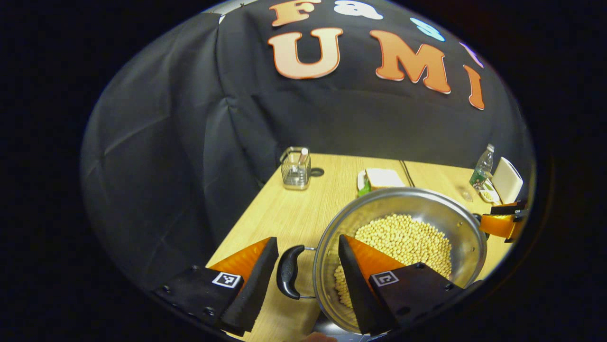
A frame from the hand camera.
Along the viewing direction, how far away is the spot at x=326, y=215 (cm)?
32.1
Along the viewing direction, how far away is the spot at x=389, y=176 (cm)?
37.6
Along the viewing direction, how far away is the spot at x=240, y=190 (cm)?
63.9
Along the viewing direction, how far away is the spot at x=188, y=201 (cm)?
39.5
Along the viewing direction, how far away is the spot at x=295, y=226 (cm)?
29.6
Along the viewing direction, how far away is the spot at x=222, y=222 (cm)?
52.6
